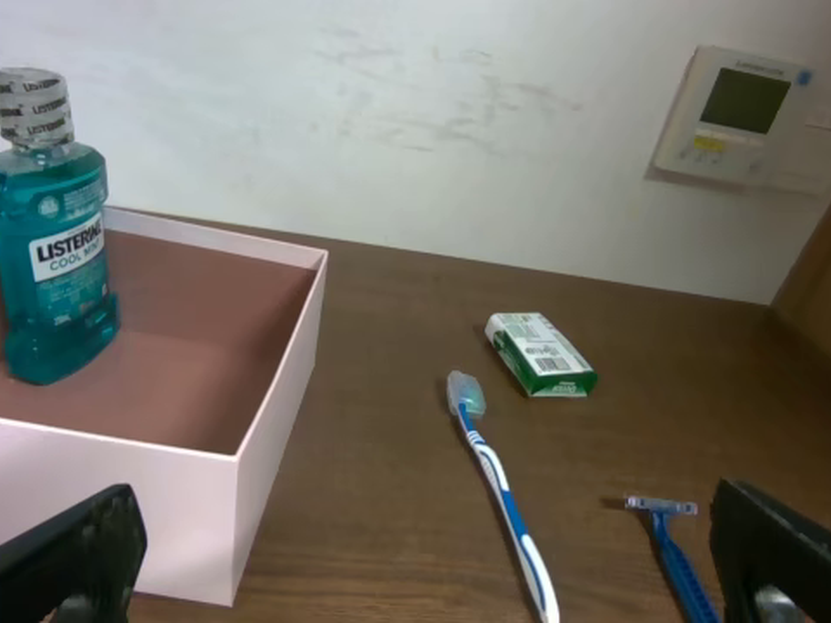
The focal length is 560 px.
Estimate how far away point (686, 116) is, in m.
0.581
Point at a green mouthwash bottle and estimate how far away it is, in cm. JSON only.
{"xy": [38, 182], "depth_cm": 28.5}
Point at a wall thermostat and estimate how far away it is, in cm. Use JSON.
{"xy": [738, 104], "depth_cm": 57.9}
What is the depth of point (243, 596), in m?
0.251
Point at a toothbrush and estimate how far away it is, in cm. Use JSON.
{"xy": [464, 391], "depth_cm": 39.6}
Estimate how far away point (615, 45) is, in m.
0.544
